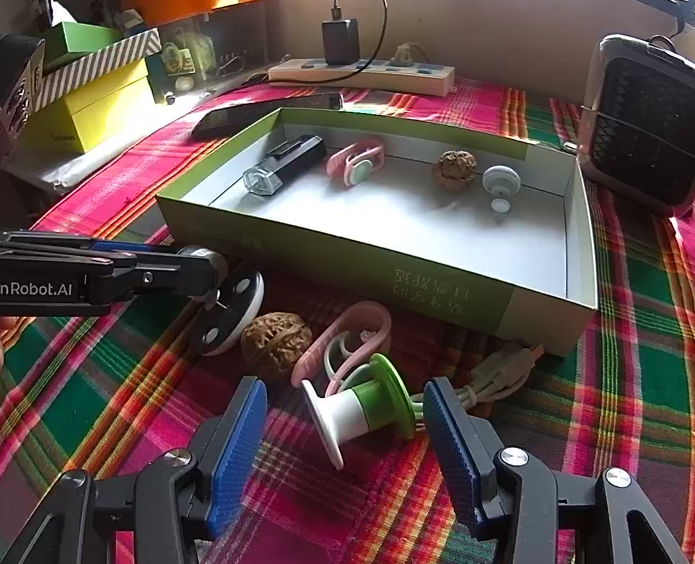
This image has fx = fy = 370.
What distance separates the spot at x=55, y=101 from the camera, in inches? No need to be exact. 13 in from the camera.
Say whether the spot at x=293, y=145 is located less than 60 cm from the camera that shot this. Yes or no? Yes.
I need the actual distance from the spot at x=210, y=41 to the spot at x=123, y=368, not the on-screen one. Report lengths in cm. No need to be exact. 56 cm or so.
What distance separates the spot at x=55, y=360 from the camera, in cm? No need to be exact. Its depth is about 16 cm.
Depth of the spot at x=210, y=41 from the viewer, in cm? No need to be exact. Roughly 49 cm from the viewpoint.
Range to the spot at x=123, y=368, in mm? It's roughly 160 mm from the lens.
